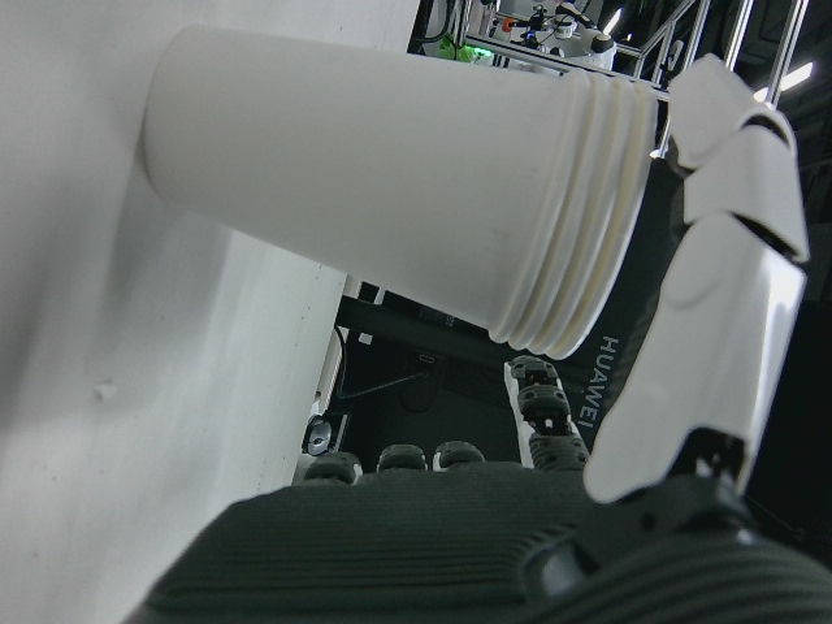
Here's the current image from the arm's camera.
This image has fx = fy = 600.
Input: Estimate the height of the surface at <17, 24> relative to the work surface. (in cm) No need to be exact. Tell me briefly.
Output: Measured up from the work surface, the surface at <17, 24> is at 0 cm.
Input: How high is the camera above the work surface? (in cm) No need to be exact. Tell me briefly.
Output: The lens's height over the work surface is 9 cm.
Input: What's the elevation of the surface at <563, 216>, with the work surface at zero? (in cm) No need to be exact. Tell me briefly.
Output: Measured up from the work surface, the surface at <563, 216> is at 11 cm.
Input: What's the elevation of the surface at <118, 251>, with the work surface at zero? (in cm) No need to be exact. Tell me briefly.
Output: Measured up from the work surface, the surface at <118, 251> is at 0 cm.
